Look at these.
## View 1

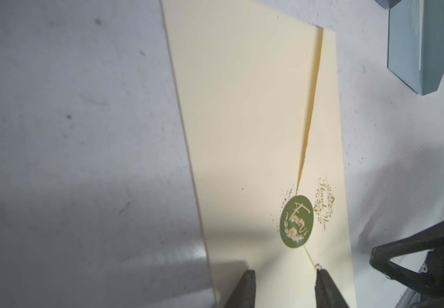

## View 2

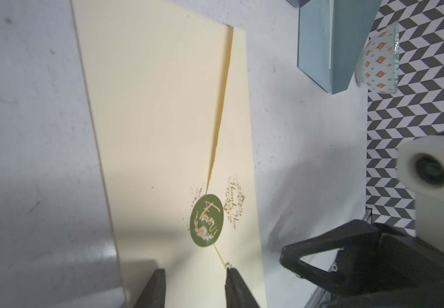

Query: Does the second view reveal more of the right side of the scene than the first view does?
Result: yes
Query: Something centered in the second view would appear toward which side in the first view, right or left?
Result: right
